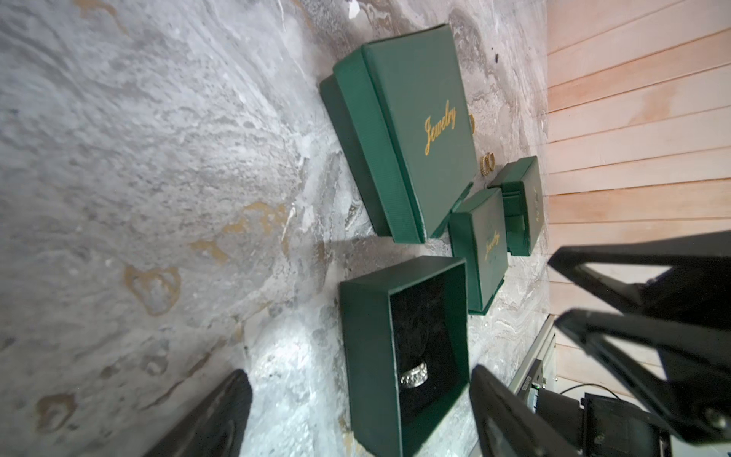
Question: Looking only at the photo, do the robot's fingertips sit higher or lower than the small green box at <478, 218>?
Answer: Lower

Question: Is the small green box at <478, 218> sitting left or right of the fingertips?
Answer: Right

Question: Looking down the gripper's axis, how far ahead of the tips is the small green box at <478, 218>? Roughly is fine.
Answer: 0.13 meters

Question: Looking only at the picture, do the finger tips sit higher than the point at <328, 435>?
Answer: Yes

